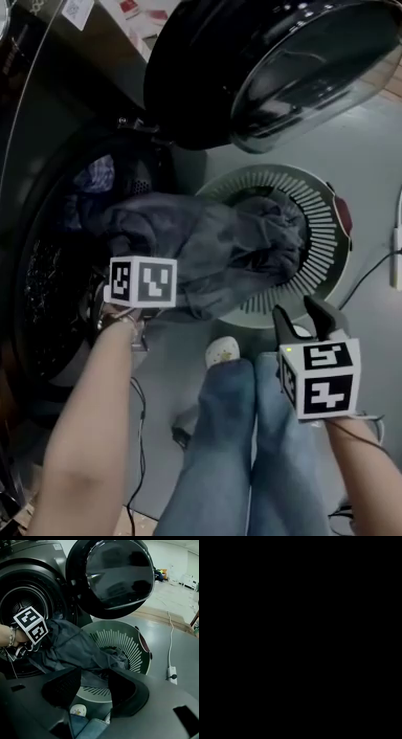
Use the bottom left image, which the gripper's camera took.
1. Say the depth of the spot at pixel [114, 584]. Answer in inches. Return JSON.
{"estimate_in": 8.8}
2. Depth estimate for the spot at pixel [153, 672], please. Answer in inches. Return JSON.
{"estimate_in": 14.4}
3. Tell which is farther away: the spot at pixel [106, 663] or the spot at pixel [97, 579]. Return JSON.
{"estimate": "spot at pixel [106, 663]"}
